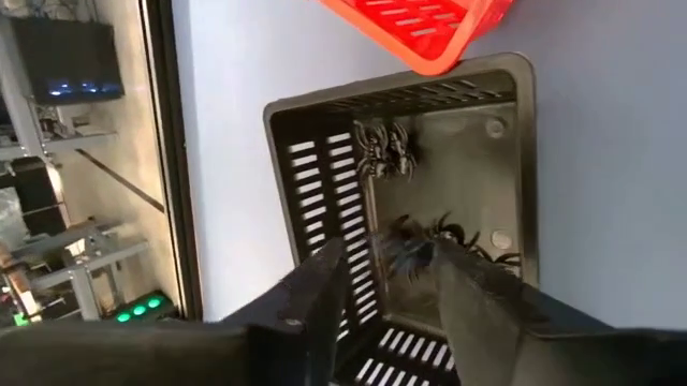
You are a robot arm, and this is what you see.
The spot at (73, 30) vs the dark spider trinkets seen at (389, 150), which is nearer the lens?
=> The dark spider trinkets seen at (389, 150)
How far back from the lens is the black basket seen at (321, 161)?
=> Approximately 18 centimetres
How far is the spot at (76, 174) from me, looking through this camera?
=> Approximately 384 centimetres
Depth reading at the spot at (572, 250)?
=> Approximately 15 centimetres
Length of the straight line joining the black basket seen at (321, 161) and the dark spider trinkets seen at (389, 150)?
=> Approximately 4 centimetres
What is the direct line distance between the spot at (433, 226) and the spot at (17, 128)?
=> Approximately 343 centimetres
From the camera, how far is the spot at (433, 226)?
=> Approximately 18 centimetres
